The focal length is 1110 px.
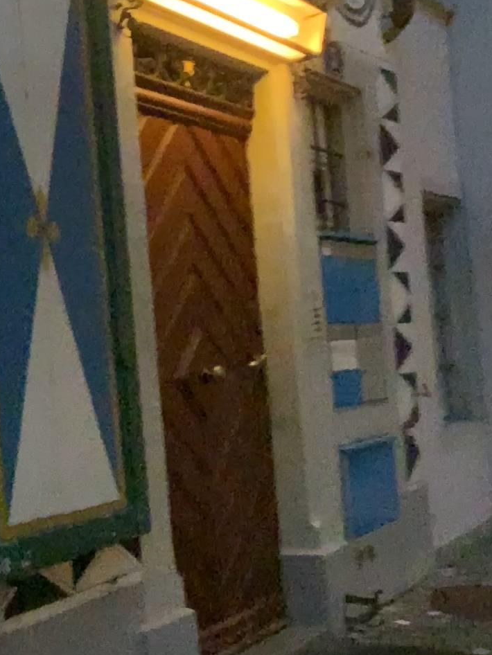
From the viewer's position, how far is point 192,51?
4418mm

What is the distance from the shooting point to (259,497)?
4685mm

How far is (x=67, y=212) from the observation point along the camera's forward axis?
3260 millimetres

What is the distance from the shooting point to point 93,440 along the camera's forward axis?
330cm

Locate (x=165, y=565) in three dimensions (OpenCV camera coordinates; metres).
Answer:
(-0.27, 0.79, 3.69)

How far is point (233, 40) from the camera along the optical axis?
444cm

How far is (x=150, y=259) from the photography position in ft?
13.2

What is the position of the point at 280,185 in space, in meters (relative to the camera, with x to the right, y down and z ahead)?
(0.15, -0.62, 4.84)

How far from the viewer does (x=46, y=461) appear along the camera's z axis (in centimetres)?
310

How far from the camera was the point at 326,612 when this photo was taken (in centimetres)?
470

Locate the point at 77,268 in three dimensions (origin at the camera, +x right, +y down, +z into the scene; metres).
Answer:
(-0.50, -0.17, 3.28)

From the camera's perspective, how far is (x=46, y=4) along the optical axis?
3.25 metres
